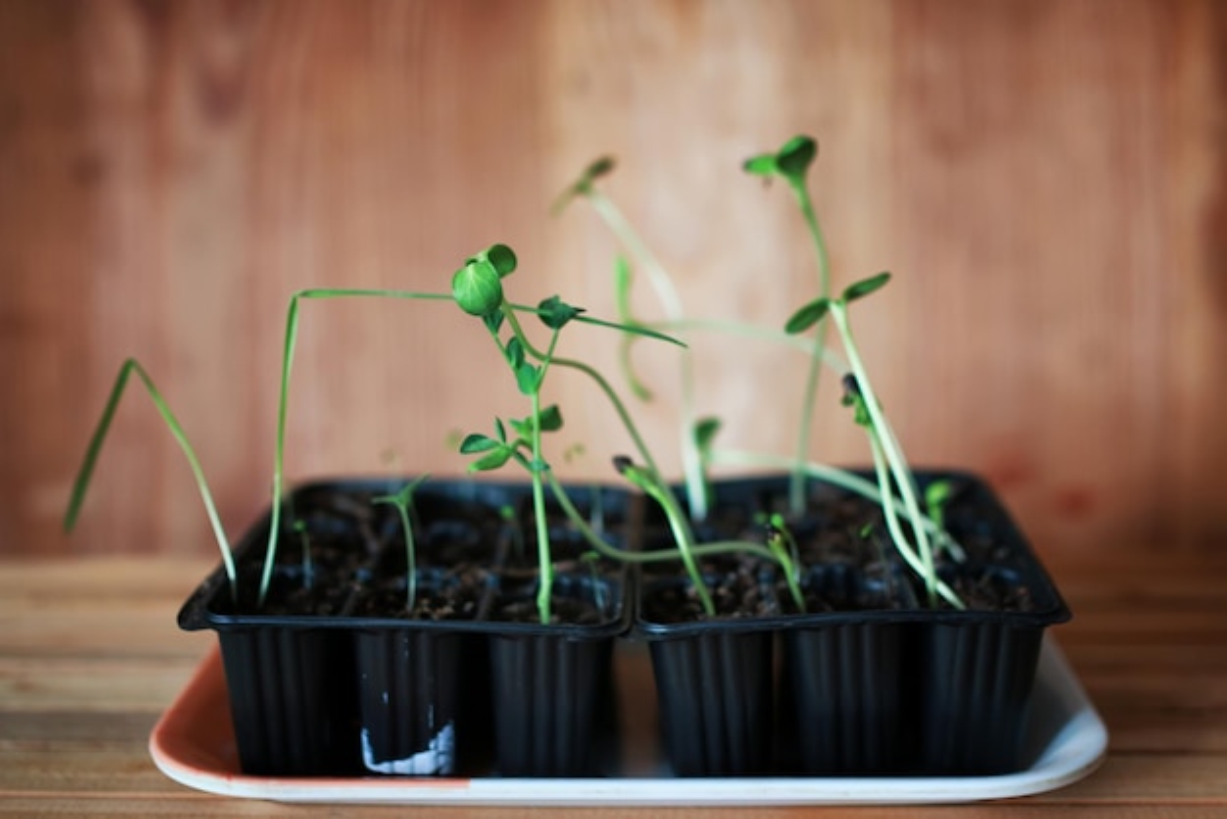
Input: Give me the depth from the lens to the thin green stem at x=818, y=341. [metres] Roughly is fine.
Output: 0.77
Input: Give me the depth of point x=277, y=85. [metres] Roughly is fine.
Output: 0.84
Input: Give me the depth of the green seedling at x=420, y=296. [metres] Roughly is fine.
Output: 0.62
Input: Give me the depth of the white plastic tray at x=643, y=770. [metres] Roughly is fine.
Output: 0.68
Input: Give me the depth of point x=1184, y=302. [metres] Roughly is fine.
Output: 0.85
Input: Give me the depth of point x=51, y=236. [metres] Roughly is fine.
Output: 0.85
